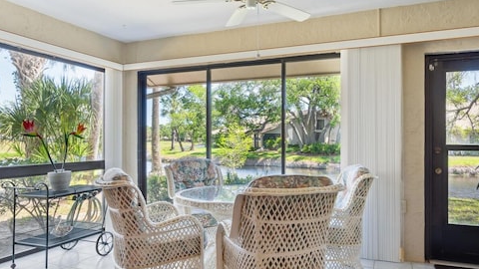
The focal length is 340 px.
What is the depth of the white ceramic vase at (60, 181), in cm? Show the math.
Edges: (47, 180), (71, 180)
Physical span: about 23.0 cm
Span in the image = 71 - 47 = 24 px
Depth = focal length * physical span / span in the image = 340 * 23.0 / 24 = 325.8 cm
